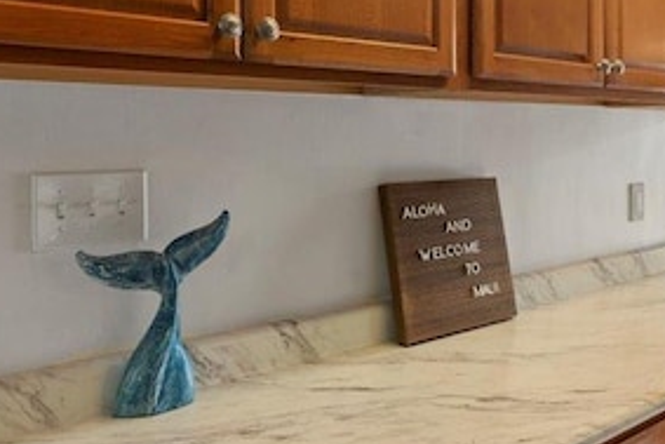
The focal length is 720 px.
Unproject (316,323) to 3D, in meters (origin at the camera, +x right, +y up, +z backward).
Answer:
(-0.02, -0.20, -1.56)

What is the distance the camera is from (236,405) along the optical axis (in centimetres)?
134

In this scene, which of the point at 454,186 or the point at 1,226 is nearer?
the point at 1,226

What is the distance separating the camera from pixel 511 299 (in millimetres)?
1791

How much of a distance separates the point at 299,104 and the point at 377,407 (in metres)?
0.63

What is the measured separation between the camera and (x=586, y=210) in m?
2.09

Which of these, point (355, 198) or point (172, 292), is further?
point (355, 198)

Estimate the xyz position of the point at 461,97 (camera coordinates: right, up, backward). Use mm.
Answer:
(300, 289, -1636)

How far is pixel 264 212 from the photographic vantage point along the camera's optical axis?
4.98 feet

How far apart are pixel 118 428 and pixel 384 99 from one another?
82 cm

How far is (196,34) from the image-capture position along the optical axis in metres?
1.04

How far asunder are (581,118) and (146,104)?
126 centimetres

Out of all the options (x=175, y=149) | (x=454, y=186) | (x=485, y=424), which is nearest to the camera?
(x=485, y=424)

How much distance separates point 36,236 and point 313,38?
1.81 ft

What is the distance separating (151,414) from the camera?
1.32 meters

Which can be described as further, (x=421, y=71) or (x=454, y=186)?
(x=454, y=186)

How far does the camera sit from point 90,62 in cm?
101

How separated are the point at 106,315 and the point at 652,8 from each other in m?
1.36

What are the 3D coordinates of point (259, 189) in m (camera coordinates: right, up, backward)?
(-0.13, 0.07, -1.51)

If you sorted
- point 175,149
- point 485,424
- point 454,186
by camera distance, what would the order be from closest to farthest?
1. point 485,424
2. point 175,149
3. point 454,186

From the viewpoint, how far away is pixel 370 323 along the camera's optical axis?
1627 millimetres

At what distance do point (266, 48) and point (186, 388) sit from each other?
608 millimetres

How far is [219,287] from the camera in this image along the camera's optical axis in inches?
58.3
